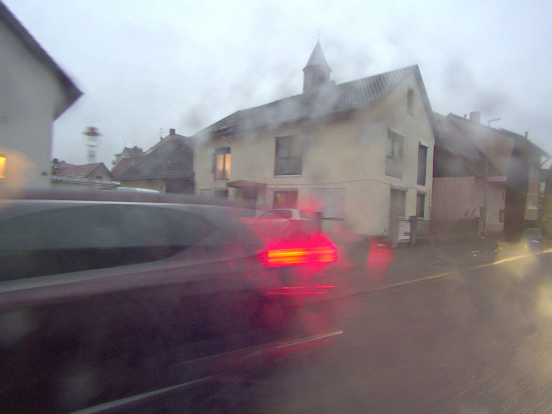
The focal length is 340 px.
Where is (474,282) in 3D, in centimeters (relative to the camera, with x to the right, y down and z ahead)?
(429, 157, 753)

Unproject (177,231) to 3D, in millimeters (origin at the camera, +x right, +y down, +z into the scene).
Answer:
(-672, 160, 2277)

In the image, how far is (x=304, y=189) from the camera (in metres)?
17.7

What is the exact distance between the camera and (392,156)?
17475mm

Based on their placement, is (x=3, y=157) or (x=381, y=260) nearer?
(x=381, y=260)

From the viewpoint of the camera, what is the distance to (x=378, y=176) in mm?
16350

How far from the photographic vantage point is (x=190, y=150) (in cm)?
2793

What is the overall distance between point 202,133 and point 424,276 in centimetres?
1978

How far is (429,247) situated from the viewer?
43.0ft

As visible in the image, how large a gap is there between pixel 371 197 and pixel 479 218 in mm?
10040

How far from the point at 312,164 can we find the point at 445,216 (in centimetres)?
961

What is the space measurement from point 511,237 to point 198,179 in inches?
738

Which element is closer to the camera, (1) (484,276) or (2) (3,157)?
(1) (484,276)

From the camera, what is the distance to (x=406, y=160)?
1839 cm

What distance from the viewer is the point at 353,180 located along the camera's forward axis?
16187 millimetres

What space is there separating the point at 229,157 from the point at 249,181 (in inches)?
121

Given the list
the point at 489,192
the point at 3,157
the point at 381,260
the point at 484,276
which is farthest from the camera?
the point at 489,192

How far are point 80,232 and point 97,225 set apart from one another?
18 cm

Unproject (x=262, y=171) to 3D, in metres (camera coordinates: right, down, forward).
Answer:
(-0.77, -1.95, 19.36)

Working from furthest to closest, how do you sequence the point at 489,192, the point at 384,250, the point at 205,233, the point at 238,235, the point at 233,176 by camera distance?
the point at 489,192, the point at 233,176, the point at 384,250, the point at 238,235, the point at 205,233

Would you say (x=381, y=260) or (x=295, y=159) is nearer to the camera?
(x=381, y=260)

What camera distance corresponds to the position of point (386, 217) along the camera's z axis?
17.0 meters

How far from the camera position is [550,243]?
17.7m
